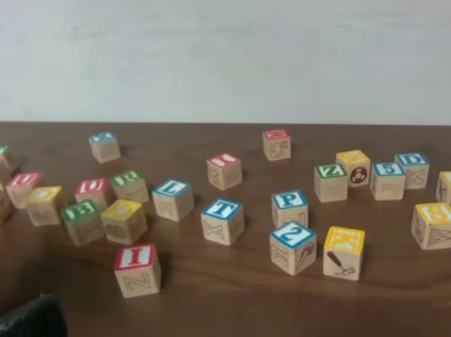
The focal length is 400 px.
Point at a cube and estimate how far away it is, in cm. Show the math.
Location: (137, 267)
Edge pixels: (133, 246), (142, 294)
Size in the image = sqrt((142 - 133)**2 + (294 - 246)**2) = 49 px
Actual size ~ 3.9 cm
Distance from the camera = focal length * actual size / size in the image = 400 * 3.9 / 49 = 31.8 cm
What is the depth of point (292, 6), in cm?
53.9
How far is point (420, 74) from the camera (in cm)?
55.8
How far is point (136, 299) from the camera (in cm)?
32.8
